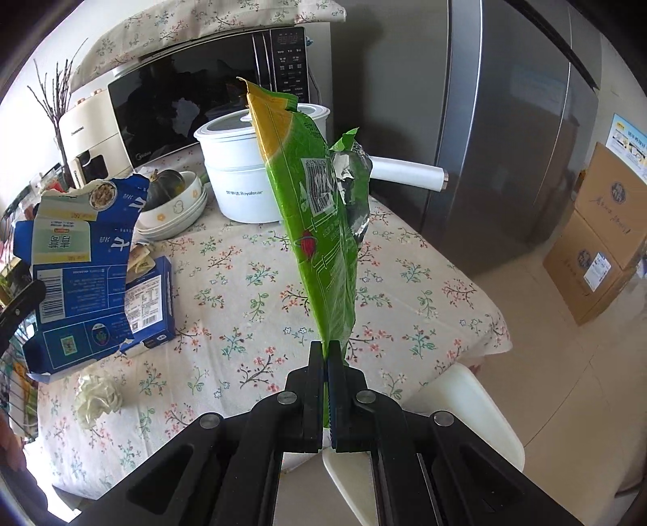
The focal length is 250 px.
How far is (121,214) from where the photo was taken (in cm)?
18.0

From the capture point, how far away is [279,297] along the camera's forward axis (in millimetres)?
320

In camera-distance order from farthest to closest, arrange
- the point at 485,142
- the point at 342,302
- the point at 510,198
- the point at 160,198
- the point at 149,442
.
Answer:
the point at 510,198
the point at 160,198
the point at 485,142
the point at 149,442
the point at 342,302

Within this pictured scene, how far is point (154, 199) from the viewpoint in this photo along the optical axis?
364mm

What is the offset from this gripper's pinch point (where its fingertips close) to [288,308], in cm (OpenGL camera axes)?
(-4.7, 0.7, -17.9)

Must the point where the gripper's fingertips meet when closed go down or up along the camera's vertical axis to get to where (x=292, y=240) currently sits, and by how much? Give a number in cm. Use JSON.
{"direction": "up", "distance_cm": 5.2}

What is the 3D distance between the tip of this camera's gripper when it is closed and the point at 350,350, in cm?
14.5

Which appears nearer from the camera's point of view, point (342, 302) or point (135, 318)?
point (342, 302)

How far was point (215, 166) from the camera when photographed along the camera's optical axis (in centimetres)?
33.5

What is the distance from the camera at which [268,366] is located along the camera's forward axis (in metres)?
0.259

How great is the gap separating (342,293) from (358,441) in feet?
0.236

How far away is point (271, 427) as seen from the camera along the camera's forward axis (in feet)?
0.213

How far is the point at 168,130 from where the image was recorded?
39.4 cm

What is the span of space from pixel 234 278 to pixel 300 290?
102 mm

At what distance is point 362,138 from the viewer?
2.110 ft

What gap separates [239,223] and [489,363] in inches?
26.96

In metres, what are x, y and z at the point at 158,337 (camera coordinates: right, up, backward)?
(-0.215, -0.067, -0.265)

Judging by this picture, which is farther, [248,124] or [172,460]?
[248,124]

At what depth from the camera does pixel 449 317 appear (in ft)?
0.937

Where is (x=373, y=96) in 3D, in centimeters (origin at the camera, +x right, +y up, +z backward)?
(12.3, 48.6, -50.1)

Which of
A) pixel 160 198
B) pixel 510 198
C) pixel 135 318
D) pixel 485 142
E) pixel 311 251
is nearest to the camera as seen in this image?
pixel 311 251

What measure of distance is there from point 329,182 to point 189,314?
28.8 centimetres

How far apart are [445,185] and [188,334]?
44.1 cm

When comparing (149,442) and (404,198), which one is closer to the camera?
(149,442)

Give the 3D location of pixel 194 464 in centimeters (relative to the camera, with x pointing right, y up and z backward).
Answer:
(-3.5, -4.7, -4.6)

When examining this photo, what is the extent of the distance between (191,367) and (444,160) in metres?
0.526

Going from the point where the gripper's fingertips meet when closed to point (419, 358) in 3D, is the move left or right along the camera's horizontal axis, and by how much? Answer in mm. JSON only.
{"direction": "right", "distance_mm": 104}
